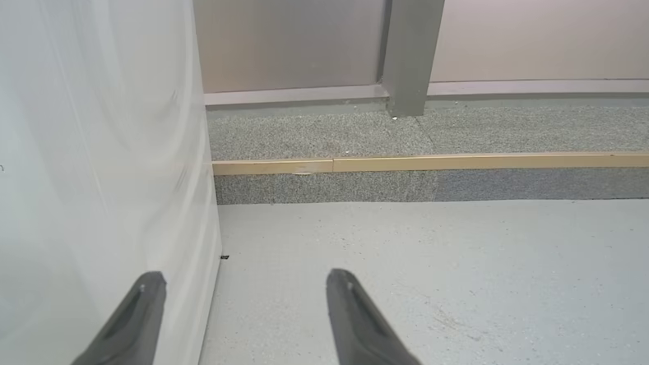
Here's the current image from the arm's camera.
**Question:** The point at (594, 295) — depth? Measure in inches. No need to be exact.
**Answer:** 31 inches.

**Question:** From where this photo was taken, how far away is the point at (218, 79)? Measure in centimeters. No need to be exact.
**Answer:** 115 centimeters.

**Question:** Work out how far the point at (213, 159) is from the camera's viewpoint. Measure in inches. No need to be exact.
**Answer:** 37 inches.

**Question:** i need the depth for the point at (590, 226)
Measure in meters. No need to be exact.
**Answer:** 0.98 meters.

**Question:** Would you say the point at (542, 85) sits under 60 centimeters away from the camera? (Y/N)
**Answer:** N.

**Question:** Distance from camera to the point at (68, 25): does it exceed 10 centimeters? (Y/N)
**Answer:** Y.

